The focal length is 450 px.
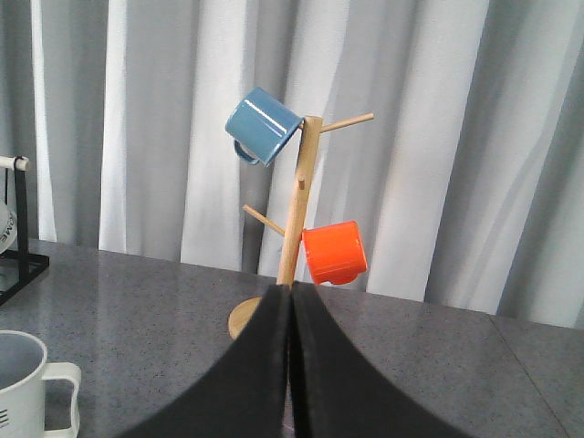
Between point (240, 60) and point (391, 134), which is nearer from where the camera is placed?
point (240, 60)

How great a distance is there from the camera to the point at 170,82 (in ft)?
2.256

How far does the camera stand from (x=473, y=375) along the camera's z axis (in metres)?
0.580

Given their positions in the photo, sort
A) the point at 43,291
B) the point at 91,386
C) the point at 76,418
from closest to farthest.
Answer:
the point at 76,418, the point at 91,386, the point at 43,291

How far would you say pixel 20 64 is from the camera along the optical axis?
0.671m

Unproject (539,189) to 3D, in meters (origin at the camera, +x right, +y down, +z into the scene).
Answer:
(0.383, -0.029, 0.692)

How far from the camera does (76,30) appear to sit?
0.656 meters

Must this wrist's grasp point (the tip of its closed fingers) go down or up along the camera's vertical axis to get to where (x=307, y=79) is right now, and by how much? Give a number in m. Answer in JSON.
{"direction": "up", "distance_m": 0.220}

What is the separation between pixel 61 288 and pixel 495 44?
685 mm

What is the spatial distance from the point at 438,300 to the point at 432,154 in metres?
0.255

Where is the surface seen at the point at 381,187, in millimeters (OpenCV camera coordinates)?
(147, -33, 711)

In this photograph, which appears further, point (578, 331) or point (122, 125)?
point (578, 331)

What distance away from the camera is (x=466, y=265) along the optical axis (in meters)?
0.716

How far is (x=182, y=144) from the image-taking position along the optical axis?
71.6 cm

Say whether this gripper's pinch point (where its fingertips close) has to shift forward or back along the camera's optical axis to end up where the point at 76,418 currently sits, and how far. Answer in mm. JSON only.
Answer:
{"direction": "forward", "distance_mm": 282}

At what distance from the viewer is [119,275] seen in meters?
0.676

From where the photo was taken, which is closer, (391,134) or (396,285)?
(391,134)

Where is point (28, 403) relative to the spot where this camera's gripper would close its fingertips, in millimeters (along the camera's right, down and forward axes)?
(-200, 116, 227)

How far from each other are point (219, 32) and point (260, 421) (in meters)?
0.647

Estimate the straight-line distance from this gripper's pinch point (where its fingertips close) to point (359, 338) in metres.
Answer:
0.527

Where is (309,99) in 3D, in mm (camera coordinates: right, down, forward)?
(31, -162, 668)

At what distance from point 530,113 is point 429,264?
0.260m

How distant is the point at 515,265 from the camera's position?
29.35 inches

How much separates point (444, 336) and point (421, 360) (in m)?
0.086

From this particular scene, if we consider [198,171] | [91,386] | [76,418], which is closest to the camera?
[76,418]

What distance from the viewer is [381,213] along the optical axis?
706mm
